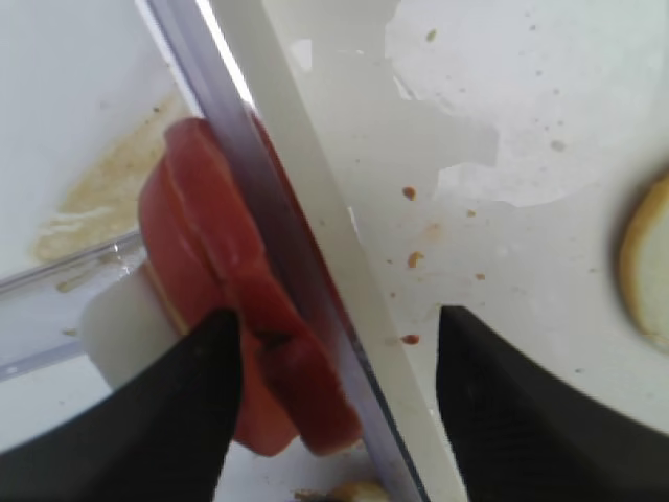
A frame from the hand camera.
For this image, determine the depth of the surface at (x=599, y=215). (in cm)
16.1 cm.
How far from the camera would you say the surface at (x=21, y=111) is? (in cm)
15.2 cm.
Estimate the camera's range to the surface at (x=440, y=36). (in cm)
14.1 cm.
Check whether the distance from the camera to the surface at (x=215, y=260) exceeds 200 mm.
No.
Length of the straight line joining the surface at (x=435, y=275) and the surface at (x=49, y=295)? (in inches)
5.2 in.
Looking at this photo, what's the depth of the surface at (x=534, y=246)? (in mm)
166 mm.
